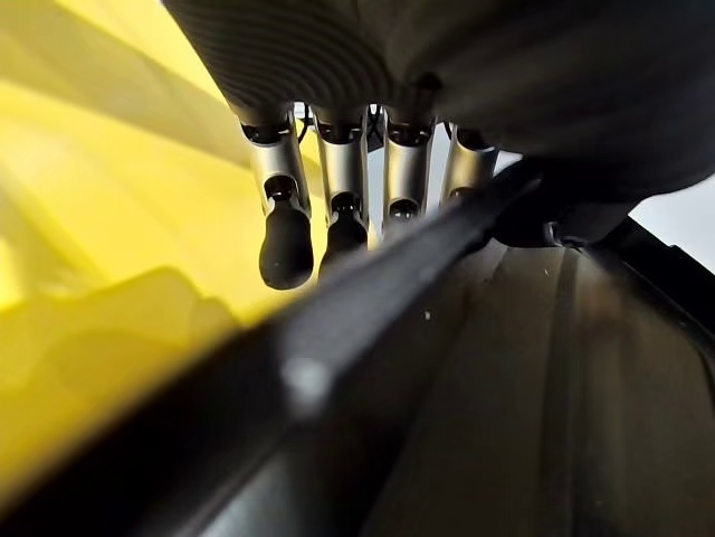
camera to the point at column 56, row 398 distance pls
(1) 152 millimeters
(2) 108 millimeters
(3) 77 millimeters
2
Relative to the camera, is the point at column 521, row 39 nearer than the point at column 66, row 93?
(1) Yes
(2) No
1
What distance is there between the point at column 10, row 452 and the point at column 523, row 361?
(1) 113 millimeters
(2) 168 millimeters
1
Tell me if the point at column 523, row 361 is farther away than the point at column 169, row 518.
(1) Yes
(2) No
1
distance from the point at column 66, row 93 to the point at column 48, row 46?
18 millimeters
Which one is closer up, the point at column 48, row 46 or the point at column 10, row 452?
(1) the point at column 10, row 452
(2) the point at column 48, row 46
1
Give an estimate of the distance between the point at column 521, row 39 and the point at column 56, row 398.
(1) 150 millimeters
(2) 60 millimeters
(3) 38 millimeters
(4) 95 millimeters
1
